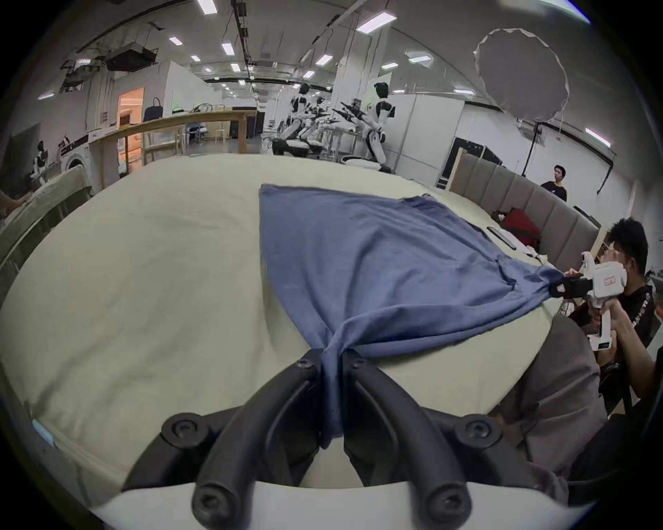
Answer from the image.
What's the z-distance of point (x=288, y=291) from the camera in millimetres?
194 millimeters
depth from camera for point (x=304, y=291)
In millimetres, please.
199 millimeters
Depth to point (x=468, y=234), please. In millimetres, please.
463 millimeters
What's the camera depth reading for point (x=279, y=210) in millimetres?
335 millimeters
